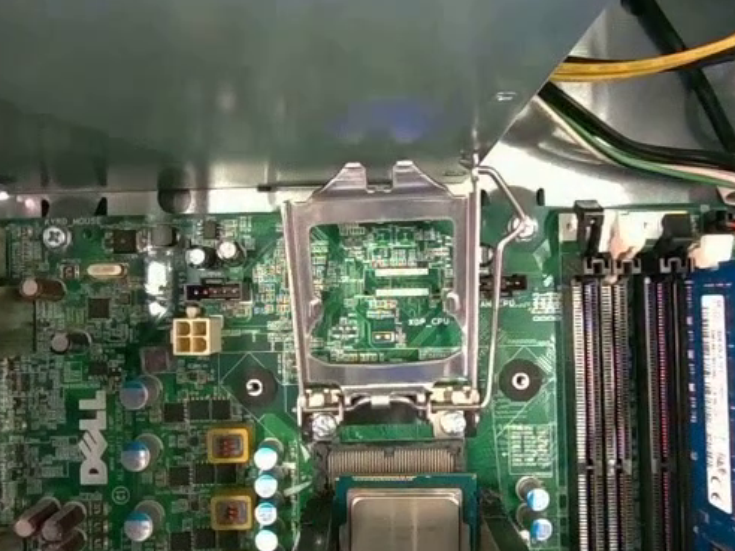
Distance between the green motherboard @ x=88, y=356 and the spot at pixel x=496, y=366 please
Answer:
approx. 11.6cm
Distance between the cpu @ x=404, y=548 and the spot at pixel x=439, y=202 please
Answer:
approx. 8.9cm
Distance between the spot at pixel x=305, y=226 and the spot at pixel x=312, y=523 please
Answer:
approx. 7.2cm
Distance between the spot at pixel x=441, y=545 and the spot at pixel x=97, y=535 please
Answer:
approx. 9.7cm
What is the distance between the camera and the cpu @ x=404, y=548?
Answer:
approx. 14.9cm
